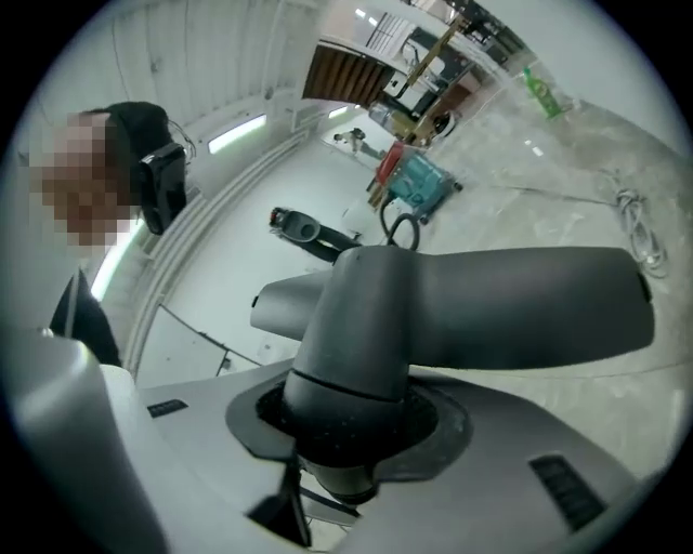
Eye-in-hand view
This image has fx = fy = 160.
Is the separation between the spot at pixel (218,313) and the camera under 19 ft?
yes
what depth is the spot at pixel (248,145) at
around 7.8 ft
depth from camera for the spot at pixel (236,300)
around 8.2 ft
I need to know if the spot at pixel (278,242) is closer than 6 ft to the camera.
no
